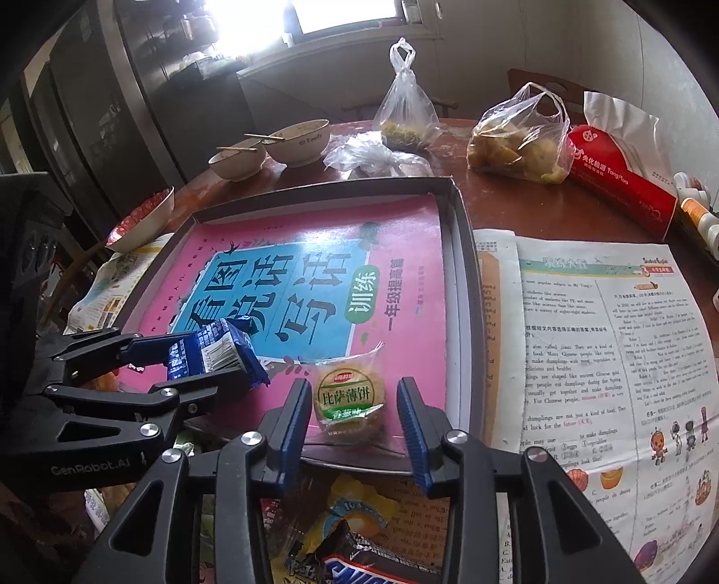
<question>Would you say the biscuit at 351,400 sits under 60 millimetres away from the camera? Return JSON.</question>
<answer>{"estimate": false}</answer>
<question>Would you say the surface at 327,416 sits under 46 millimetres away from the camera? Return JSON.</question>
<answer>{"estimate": false}</answer>
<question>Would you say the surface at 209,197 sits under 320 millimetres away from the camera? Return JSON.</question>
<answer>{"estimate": false}</answer>
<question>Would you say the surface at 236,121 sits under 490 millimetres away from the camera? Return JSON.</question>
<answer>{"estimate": false}</answer>
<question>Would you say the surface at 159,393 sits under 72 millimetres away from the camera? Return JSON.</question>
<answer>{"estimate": false}</answer>
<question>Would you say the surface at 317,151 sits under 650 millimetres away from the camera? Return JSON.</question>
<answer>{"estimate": true}</answer>
